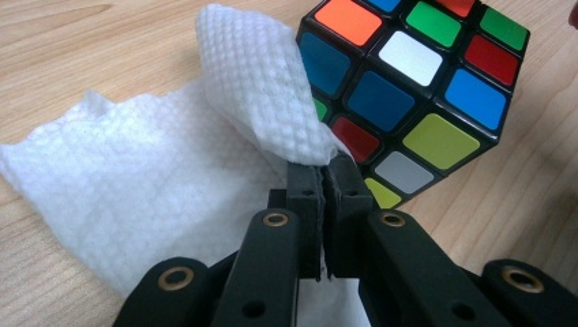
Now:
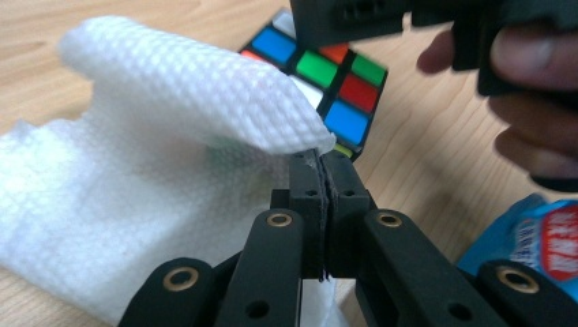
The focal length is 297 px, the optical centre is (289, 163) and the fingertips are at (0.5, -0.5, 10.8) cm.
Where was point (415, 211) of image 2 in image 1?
[532, 216]
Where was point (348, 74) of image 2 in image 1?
[475, 32]
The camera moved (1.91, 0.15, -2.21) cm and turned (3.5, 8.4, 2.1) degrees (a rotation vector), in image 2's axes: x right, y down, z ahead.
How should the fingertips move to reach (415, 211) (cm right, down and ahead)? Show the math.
Same point in image 1: (532, 216)
Lens distortion: small
Without the rotation = (532, 216) rotated by (-3.5, -8.4, -2.1) degrees = (471, 221)
Parallax in x = 471 - 415 = 56 px
Pixels from centre = 471 - 289 = 182 px
Depth = (focal length * move right - pixels from centre * move ahead) / parallax = (297 * 1.91 - 182 * (-2.21)) / 56 = (567.27 - (-402.22)) / 56 = 969.49 / 56 = 17.3 cm
Right of the camera = (x - centre x) * depth / focal length = (415 - 289) * 17.3 / 297 = 7.3 cm
Down from the camera = (y - centre y) * depth / focal length = (211 - 163) * 17.3 / 297 = 2.8 cm
From the fingertips = (right, down, depth) - fingertips = (7.3, 2.8, 17.3) - (0.5, -0.5, 10.8) = (6.8, 3.3, 6.5) cm
Would the fingertips close on that exact spot? no
